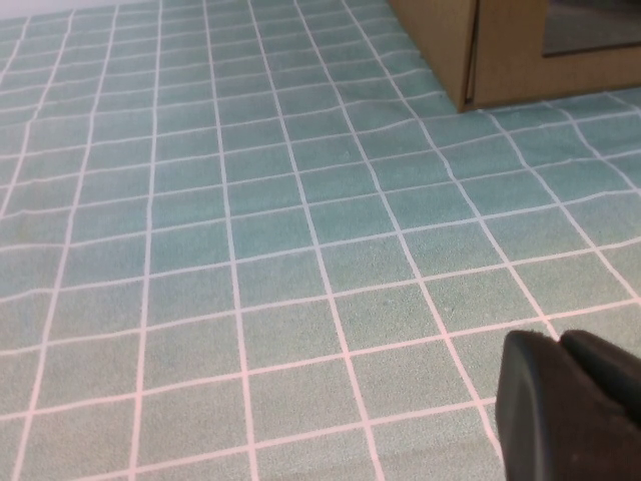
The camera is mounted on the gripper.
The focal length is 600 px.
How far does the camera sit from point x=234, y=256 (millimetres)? ~331 millimetres
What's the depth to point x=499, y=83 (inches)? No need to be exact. ~16 inches
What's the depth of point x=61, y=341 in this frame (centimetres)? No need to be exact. ~29 centimetres
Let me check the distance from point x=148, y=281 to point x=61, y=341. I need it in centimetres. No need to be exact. ~5 centimetres
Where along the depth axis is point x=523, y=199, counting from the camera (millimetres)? ~349 millimetres
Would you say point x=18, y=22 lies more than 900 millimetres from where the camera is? no
